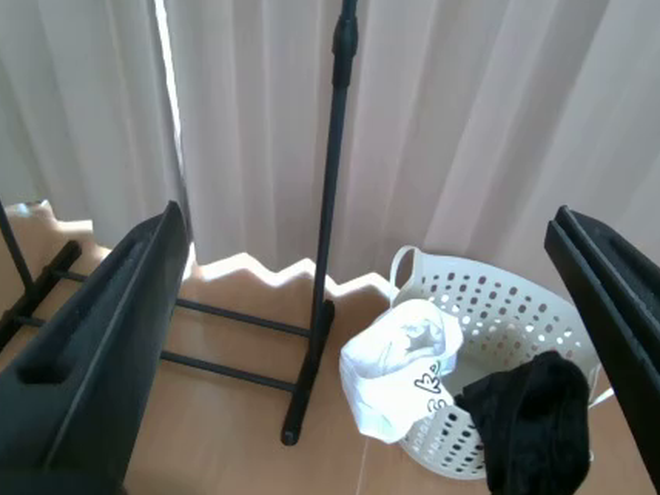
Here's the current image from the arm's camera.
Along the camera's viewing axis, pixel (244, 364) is 123.1 cm out.
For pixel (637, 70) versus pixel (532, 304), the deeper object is pixel (532, 304).
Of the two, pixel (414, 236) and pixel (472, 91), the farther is pixel (414, 236).
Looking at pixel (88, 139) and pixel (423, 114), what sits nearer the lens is pixel (423, 114).
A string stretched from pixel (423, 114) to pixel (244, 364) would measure 71.7 cm.
